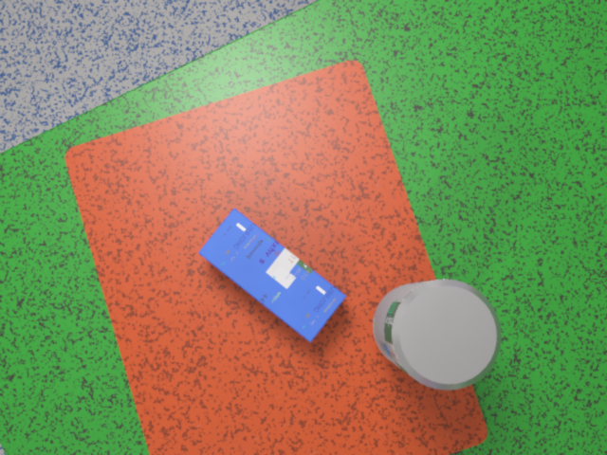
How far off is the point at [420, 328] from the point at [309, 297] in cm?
11 cm.
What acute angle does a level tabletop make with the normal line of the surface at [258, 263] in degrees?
90 deg.
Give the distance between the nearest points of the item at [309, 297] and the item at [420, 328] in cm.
3 cm.
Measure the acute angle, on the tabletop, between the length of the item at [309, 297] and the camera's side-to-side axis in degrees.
38 deg.
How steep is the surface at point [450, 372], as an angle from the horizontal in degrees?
0 deg.
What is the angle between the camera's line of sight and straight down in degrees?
6 deg.
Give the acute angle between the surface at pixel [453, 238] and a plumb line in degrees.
90 deg.
